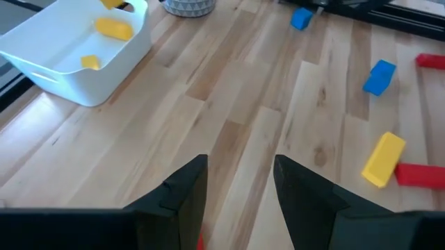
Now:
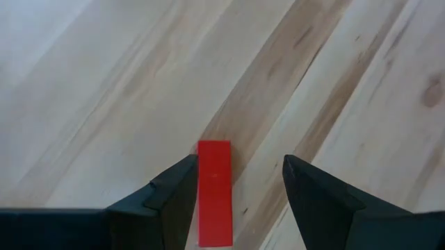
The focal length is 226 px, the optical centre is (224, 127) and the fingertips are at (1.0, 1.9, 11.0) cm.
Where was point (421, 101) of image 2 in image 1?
[314, 163]
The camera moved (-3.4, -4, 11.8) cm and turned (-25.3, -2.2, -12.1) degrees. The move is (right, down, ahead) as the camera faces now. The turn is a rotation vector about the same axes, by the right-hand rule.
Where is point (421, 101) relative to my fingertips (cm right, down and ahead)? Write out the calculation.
Match in image 1: (314, 163)
Lens distortion: small
Without the rotation = (314, 163) rotated by (25.3, 2.2, 12.1) degrees = (326, 82)
Disparity in x = 326 - 421 = -95 px
Pixels from centre = 326 - 224 = 102 px
Depth = (focal length · move right - pixels from centre · move ahead) / disparity = (226 · (-3.4) - 102 · 11.8) / (-95) = (-768.4 - 1203.6) / (-95) = -1972 / (-95) = 20.8 cm
Right of the camera ≈ 18.4 cm
Down from the camera ≈ -2.4 cm
From the fingertips = (right, down, depth) - fingertips = (18.4, -2.4, 20.8) - (1.0, 1.9, 11.0) = (17.4, -4.3, 9.8) cm
Would the fingertips close on that exact spot? no
